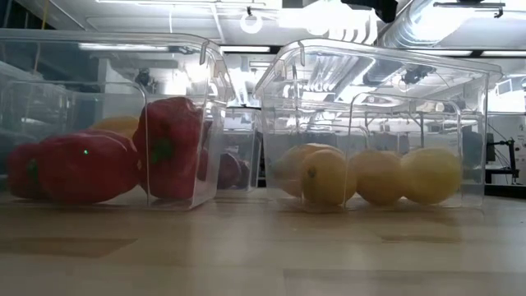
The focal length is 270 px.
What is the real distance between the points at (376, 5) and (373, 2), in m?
0.008
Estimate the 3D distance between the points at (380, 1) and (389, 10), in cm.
2.6
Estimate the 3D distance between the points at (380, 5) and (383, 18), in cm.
3.5
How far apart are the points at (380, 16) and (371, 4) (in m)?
0.045
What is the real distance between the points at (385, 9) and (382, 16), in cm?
2.9
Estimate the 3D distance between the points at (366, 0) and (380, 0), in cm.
2.2
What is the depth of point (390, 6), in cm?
48.4
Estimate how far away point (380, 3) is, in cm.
48.2
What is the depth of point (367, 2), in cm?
48.5
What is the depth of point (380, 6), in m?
0.486
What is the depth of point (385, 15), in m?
0.498
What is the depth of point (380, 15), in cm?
51.8
